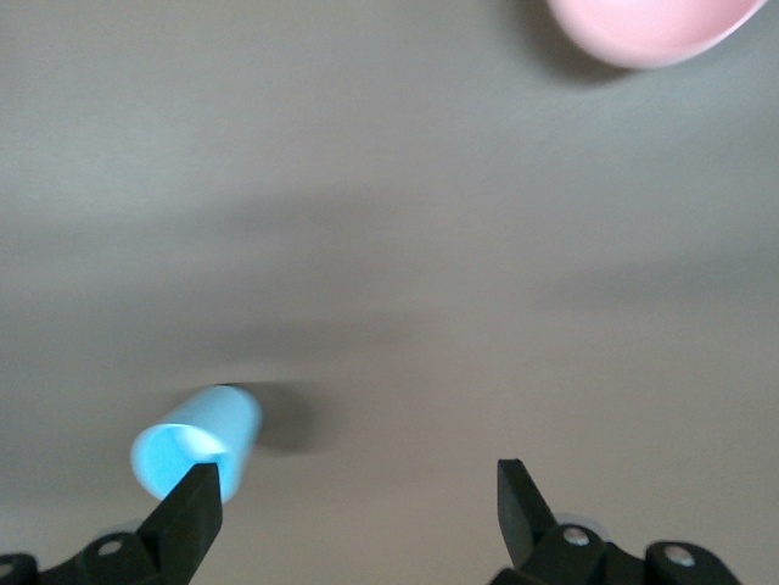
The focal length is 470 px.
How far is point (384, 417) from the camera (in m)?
0.428
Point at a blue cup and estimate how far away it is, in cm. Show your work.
Location: (214, 427)
Endpoints: (153, 426), (246, 461)
Size in the image = √((246 − 153)² + (461 − 426)²) = 99 px
Real size ≈ 7.6 cm
Distance = focal length × real size / size in the image = 470 × 7.6 / 99 = 36.1 cm
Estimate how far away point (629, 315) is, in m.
0.381
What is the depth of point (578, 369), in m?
0.399
